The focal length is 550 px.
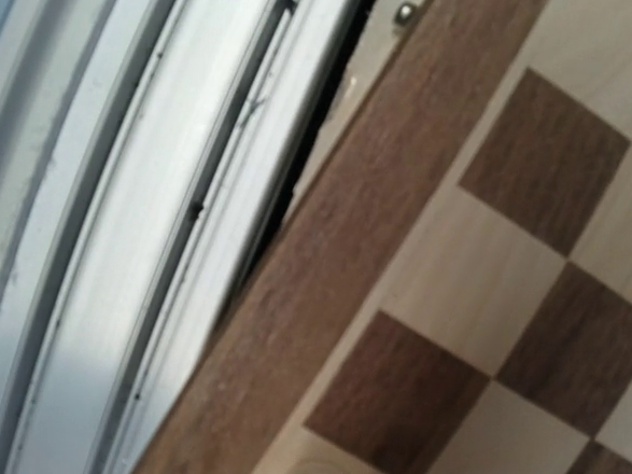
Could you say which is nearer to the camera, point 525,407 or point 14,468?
point 525,407

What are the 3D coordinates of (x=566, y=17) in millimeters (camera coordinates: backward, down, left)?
(-111, -49, -56)

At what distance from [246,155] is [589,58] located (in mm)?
85

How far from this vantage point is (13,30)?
13.4cm

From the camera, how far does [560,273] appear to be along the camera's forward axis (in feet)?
0.372

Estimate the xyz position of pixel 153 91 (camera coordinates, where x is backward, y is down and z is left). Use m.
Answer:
(-0.138, -0.038, 0.043)

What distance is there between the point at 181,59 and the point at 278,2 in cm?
2.9

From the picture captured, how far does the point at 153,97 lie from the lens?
0.138 metres

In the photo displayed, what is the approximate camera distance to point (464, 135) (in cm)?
11.3

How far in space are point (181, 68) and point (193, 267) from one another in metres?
0.052

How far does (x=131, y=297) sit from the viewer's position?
0.140m

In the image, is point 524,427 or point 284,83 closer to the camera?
point 524,427

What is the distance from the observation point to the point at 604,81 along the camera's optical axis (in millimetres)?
112

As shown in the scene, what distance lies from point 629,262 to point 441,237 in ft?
0.144

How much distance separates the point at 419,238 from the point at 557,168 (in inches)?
1.34

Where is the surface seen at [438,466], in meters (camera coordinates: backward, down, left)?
(-0.115, 0.051, -0.027)

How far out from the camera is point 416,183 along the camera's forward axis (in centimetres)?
11.3

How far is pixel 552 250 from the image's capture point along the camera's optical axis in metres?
0.113

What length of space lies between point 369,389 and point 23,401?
0.100 meters

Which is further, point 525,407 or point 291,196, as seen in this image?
point 291,196

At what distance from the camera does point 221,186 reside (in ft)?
0.461
